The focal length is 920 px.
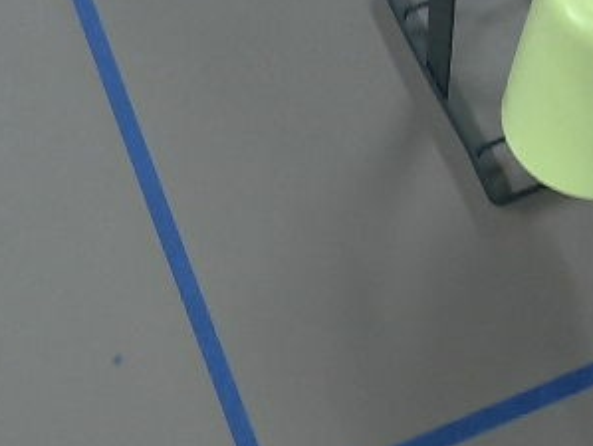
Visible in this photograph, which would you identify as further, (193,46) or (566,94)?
(193,46)

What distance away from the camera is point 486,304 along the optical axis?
43.2 cm

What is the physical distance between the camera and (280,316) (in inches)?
17.38

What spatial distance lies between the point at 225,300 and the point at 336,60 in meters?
0.13

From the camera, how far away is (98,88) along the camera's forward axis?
47.6cm

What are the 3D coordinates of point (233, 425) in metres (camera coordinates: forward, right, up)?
(0.433, -0.030, -0.095)

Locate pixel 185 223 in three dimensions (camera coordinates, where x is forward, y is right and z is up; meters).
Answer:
(0.456, -0.054, 0.000)

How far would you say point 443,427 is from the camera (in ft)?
1.39

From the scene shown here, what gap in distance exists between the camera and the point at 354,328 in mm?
437

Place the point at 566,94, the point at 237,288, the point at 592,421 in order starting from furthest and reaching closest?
the point at 237,288, the point at 592,421, the point at 566,94

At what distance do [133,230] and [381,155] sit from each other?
0.13 meters

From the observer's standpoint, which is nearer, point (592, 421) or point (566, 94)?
point (566, 94)

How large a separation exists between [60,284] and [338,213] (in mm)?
140

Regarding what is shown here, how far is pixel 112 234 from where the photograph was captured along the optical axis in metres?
0.46

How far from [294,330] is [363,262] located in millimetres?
46

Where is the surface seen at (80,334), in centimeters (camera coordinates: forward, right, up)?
(45.1, -10.5, -5.4)

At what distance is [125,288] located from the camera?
0.45 m

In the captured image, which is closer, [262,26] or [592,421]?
[592,421]

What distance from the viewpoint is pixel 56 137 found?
473mm

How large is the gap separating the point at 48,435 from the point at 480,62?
0.28 meters

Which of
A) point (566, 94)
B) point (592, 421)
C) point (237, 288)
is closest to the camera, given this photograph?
point (566, 94)

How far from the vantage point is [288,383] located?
43.5 centimetres

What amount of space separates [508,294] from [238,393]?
0.447 ft
